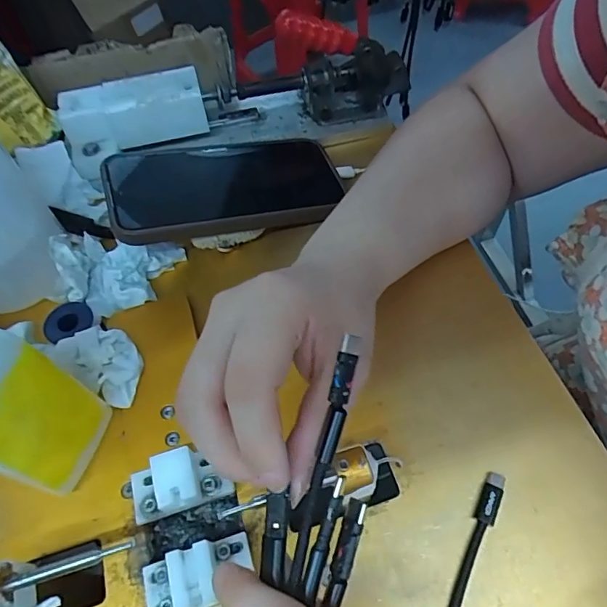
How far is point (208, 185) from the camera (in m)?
0.334
